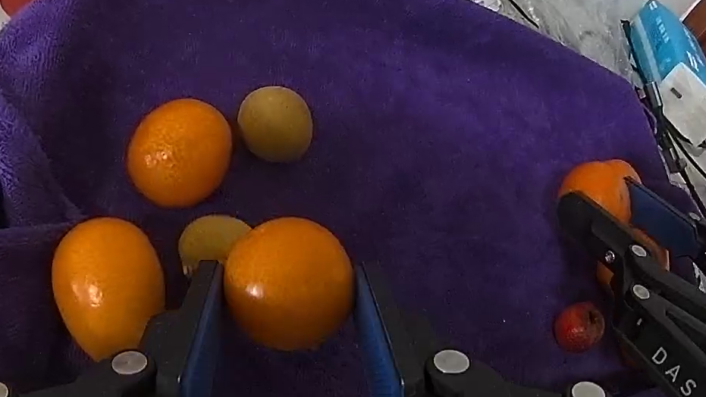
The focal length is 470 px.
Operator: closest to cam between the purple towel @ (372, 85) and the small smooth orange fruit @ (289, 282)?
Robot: The small smooth orange fruit is closer.
